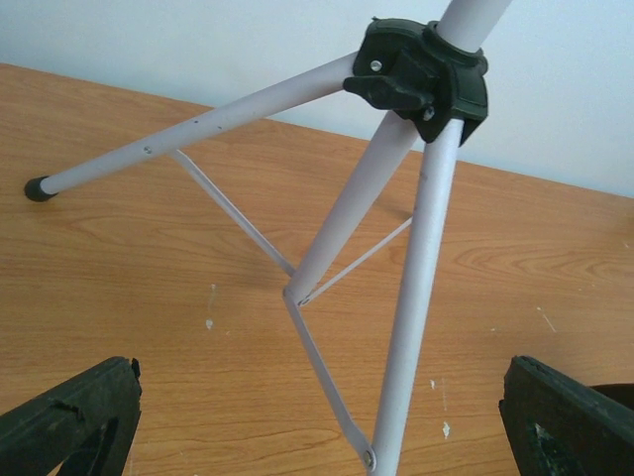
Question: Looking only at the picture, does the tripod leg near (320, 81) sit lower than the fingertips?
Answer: Nope.

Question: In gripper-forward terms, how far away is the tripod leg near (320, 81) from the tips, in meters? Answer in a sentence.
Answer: To be level with the tripod leg near (320, 81), the gripper must still advance 0.114 meters.

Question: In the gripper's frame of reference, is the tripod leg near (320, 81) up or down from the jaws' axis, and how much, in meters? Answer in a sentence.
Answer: The TCP, moving up or down in the gripper's frame to center on the tripod leg near (320, 81), needs to go 0.063 meters up.

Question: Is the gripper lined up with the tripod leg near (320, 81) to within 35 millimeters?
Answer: Nope.

